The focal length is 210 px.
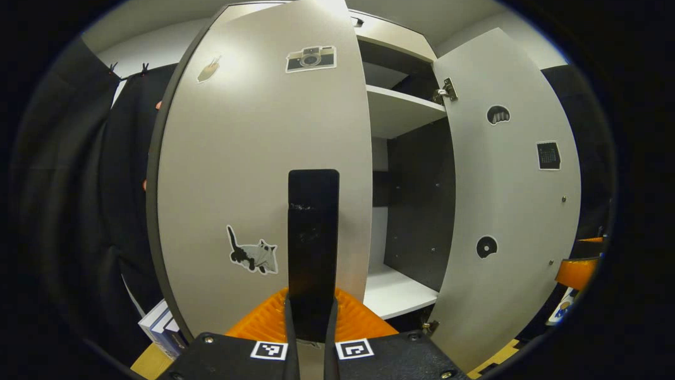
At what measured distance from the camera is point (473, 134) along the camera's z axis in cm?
29.5

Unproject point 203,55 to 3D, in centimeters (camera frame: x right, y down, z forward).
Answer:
(-20.2, -25.1, 20.0)

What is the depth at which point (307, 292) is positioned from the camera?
0.390 feet

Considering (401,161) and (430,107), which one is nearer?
(430,107)

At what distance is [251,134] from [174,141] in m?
0.117

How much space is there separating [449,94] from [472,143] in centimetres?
12.8

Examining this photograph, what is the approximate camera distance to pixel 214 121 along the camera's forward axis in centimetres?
19.1

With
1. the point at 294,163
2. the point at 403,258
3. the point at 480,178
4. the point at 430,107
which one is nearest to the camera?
the point at 294,163

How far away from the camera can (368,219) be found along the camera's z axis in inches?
6.56

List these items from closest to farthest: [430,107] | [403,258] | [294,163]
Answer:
[294,163], [430,107], [403,258]

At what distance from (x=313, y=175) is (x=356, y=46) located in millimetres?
193

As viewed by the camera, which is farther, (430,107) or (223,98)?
(430,107)

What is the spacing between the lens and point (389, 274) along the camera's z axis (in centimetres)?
53.7

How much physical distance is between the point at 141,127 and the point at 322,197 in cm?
97.0

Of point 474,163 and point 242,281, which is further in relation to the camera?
point 474,163

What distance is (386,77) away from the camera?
18.71 inches

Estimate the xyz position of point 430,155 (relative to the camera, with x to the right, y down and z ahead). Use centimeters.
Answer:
(22.0, -9.1, 43.6)

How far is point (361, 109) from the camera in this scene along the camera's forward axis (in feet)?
0.581

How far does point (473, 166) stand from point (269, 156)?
0.336 meters

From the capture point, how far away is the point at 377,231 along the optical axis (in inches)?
24.62

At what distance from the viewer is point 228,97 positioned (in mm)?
192

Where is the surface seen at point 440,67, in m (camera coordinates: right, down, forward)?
(0.242, -0.303, 0.328)

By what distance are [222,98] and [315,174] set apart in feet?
0.595
